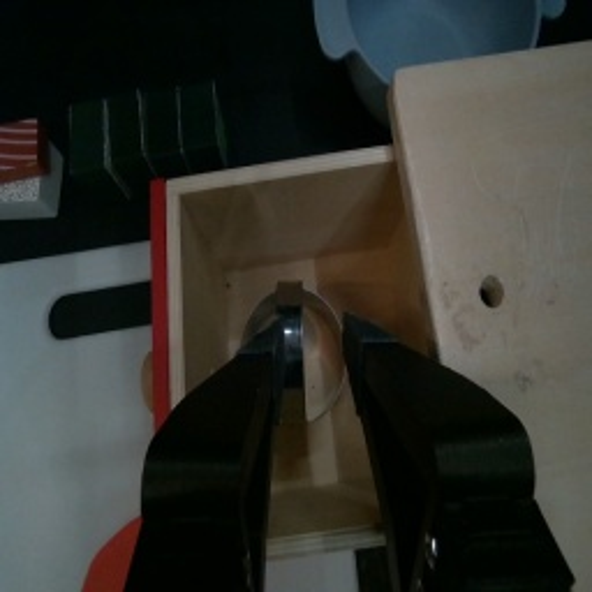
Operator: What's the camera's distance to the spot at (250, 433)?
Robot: From where the picture was taken, the spot at (250, 433) is about 79 mm away.
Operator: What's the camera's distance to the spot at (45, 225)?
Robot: From where the picture was taken, the spot at (45, 225) is about 249 mm away.
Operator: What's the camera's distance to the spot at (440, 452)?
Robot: From where the picture was taken, the spot at (440, 452) is about 71 mm away.
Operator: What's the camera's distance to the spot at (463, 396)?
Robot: From where the picture was taken, the spot at (463, 396) is about 83 mm away.
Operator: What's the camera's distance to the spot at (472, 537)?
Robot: From where the picture was taken, the spot at (472, 537) is about 67 mm away.
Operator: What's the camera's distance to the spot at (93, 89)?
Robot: From where the picture was taken, the spot at (93, 89) is about 263 mm away.
